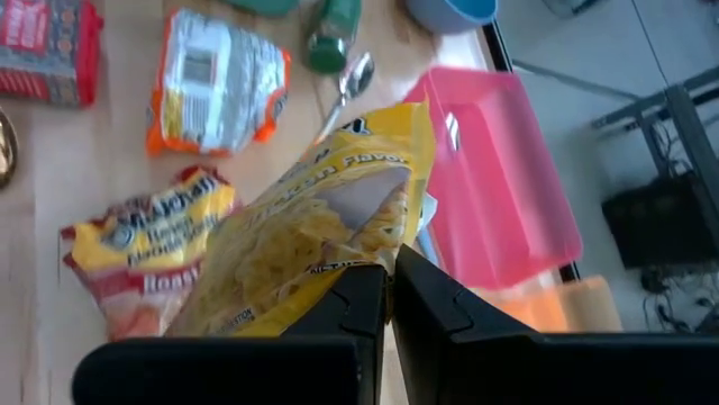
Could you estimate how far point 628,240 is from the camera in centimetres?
245.2

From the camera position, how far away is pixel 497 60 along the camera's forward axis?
0.60m

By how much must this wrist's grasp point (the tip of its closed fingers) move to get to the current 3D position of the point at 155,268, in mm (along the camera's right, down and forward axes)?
(-137, 24, 120)

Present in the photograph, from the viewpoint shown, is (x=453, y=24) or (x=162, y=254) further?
(x=453, y=24)

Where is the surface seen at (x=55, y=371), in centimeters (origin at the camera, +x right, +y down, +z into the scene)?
(-18.6, 10.6, 22.4)

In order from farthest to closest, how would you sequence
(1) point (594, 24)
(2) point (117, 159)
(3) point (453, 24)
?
(1) point (594, 24) → (3) point (453, 24) → (2) point (117, 159)

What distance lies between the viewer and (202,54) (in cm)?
29.4

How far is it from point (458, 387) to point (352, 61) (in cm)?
39.1

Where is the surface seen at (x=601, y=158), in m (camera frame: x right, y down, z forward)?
(1.863, -0.322, 2.770)

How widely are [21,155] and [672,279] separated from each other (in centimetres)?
364.5

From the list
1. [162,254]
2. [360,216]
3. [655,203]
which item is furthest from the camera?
[655,203]

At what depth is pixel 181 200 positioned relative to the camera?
0.25 meters

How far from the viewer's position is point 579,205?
2.42 metres

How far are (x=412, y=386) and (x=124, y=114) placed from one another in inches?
11.83

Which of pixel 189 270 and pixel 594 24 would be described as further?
pixel 594 24

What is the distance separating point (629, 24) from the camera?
12.984 ft

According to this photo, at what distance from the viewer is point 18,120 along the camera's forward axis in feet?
0.82

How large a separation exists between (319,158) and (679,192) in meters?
2.90

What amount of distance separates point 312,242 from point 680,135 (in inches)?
130.56

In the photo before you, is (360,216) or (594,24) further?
(594,24)

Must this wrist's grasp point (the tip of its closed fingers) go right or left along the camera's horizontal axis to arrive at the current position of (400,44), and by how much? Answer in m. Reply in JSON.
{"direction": "right", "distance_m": 0.048}

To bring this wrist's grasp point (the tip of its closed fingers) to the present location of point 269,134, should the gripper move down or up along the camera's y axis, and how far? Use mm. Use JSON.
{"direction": "up", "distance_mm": 73}

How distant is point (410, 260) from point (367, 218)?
0.02 meters

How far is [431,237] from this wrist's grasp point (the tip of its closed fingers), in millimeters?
323

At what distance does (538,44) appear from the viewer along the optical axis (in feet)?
9.04

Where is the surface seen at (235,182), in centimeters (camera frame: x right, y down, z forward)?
(-10.5, -1.5, 31.8)

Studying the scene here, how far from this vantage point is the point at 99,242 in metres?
0.21
